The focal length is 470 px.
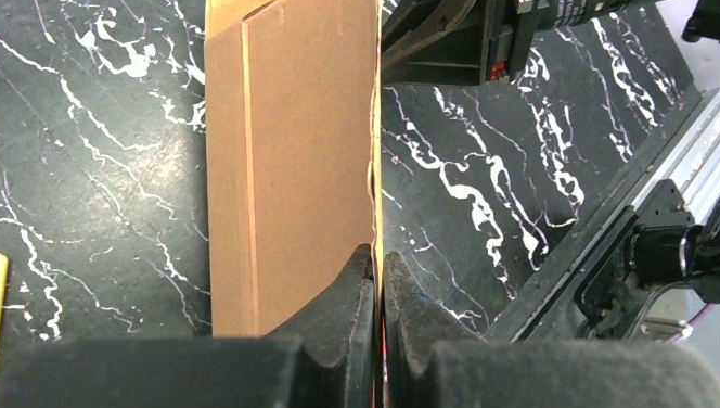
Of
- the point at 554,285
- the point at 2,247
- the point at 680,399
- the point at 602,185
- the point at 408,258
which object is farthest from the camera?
the point at 602,185

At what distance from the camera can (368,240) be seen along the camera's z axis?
14.8 centimetres

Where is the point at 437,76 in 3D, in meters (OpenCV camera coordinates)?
(0.052, -0.084, 0.307)

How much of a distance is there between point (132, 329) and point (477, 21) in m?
0.268

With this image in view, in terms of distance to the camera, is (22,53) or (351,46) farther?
(22,53)

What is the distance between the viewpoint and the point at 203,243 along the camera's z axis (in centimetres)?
30.8

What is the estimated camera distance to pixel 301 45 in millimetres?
175

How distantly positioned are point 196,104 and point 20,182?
0.108 metres

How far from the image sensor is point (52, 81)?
283 millimetres

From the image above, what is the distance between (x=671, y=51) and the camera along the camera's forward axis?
0.542 meters

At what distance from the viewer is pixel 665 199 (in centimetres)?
50.0

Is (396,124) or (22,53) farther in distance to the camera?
(396,124)

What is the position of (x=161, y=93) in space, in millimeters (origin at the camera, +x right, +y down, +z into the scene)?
(-127, -71, 307)

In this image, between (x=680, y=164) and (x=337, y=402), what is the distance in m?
0.612

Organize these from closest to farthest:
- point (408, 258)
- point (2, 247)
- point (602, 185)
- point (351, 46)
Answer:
point (351, 46) → point (2, 247) → point (408, 258) → point (602, 185)

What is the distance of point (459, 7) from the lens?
0.785ft

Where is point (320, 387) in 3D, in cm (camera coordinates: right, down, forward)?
(-0.4, 1.7, 4.5)

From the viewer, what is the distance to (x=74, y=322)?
0.276 metres

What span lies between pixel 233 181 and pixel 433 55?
14.7 centimetres

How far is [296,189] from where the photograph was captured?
0.180m

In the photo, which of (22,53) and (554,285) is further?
(554,285)

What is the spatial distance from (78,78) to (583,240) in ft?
1.430

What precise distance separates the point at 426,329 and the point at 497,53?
0.755ft
